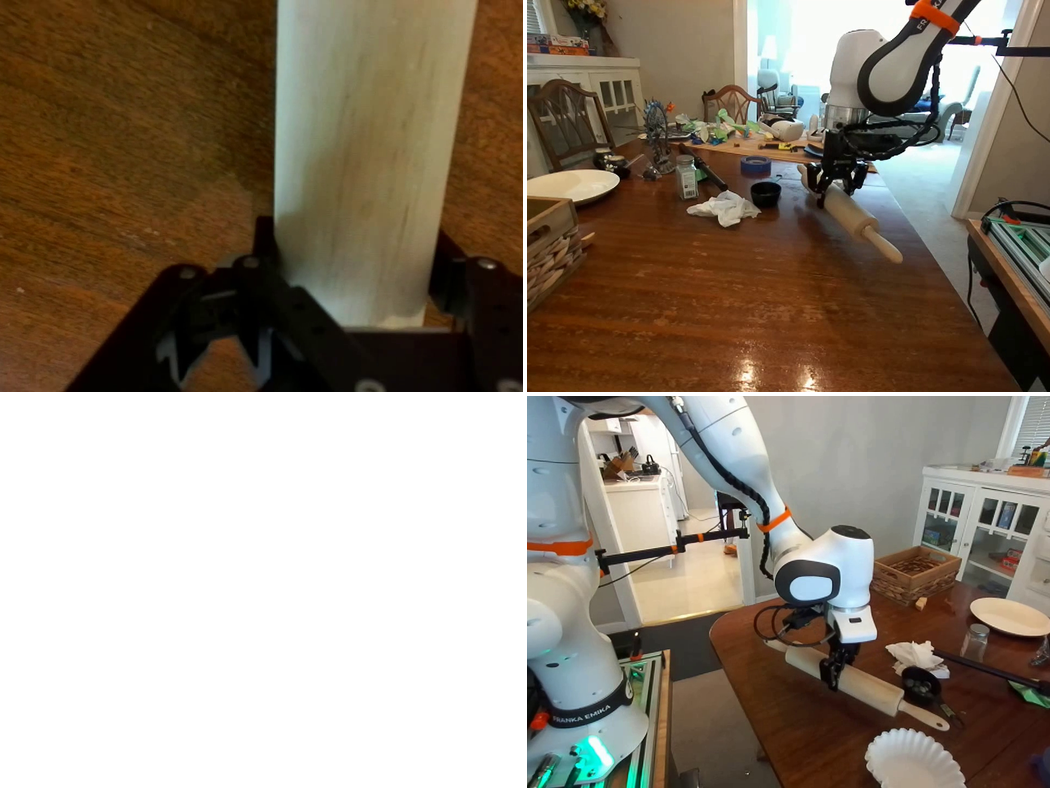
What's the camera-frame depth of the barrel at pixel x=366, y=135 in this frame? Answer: 4.5 inches
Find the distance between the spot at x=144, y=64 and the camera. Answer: 7.4 inches
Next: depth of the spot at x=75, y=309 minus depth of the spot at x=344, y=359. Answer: 6.3 inches
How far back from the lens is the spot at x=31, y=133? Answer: 7.8 inches
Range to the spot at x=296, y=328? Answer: 3.4 inches
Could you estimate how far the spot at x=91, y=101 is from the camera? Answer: 7.6 inches
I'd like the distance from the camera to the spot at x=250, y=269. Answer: 4.7 inches
